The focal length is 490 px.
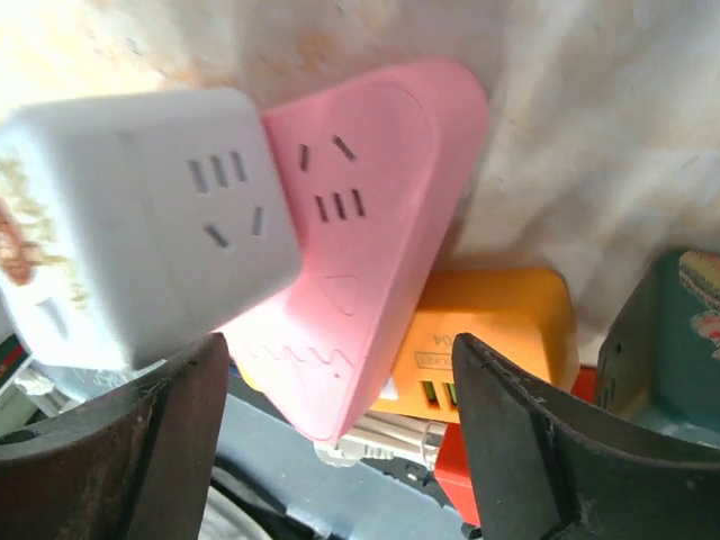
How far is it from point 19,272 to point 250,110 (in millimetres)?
66

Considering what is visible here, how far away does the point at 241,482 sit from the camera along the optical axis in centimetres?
63.7

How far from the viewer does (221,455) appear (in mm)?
609

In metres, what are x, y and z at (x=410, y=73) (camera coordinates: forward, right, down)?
(0.108, 0.011, -0.043)

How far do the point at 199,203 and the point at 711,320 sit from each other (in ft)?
0.429

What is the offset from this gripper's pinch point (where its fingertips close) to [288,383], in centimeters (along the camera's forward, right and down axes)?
(2.3, -2.0, 1.9)

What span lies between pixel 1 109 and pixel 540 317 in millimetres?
262

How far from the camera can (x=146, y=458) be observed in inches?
3.39

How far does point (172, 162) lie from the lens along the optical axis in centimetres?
10.8

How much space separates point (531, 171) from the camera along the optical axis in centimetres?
14.3

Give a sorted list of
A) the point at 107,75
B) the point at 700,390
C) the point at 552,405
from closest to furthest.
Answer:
the point at 552,405
the point at 700,390
the point at 107,75

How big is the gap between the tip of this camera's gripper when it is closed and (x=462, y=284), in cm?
5.2

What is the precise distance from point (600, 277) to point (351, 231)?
9.0 cm

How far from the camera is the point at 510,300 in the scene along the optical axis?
15.7 centimetres

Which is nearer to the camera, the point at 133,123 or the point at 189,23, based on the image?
the point at 133,123

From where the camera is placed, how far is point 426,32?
0.125 metres

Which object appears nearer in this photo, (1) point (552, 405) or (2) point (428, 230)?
(1) point (552, 405)

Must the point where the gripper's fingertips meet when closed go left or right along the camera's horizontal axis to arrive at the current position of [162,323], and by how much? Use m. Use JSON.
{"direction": "left", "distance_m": 0.037}

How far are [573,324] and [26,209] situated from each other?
167 mm

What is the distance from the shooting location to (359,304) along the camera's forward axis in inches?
5.46

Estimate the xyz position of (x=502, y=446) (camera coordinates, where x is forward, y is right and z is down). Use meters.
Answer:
(0.101, 0.030, 0.037)

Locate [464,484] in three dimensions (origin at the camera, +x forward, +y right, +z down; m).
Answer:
(0.200, 0.043, 0.088)

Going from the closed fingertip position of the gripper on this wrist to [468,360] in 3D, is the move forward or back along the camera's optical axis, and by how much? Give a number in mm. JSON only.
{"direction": "back", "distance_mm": 21}

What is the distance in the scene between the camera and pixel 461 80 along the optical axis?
0.118m

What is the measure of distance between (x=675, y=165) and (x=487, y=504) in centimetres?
9.7

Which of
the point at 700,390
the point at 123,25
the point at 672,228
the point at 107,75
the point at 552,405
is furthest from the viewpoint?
the point at 107,75
